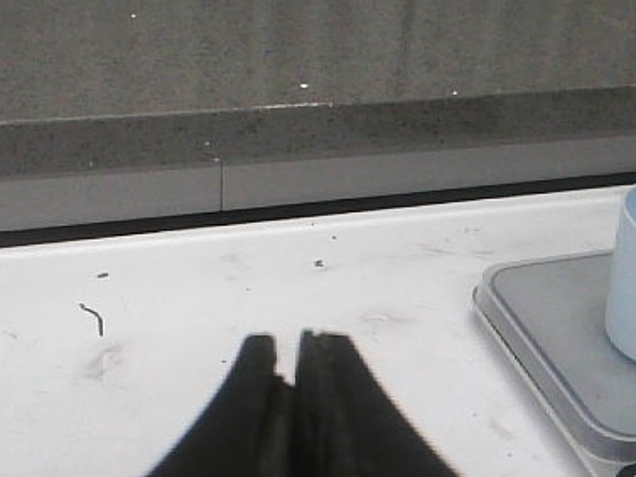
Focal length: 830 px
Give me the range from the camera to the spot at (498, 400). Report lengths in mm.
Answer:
477 mm.
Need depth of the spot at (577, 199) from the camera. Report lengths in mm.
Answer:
669 mm.
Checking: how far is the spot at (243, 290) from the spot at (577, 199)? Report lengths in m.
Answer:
0.292 m.
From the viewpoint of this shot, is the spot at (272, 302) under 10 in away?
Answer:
No.
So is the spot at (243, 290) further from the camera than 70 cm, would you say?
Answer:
No.
